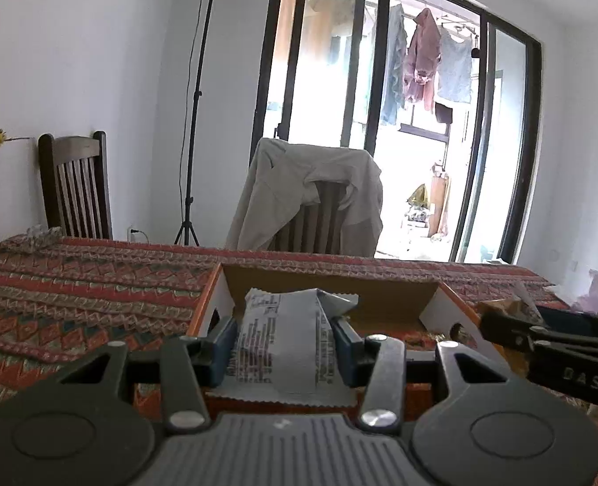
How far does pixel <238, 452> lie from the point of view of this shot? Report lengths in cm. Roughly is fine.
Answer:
I'd estimate 5 cm.
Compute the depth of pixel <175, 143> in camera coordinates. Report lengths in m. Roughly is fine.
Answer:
It's roughly 1.73 m from the lens.
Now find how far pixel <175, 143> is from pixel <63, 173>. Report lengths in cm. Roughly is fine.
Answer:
My estimate is 108 cm.
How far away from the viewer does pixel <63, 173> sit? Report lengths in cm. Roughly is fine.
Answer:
73 cm or so.
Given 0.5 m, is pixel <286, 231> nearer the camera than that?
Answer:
no
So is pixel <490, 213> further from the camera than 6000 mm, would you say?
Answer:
no
